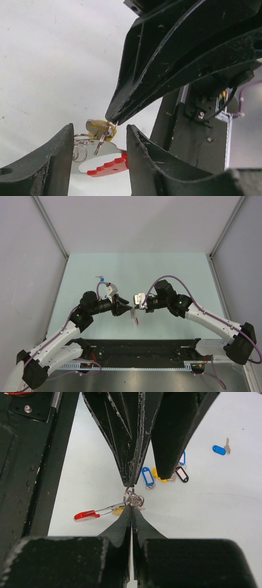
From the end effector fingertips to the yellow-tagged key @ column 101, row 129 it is 0.037 m.
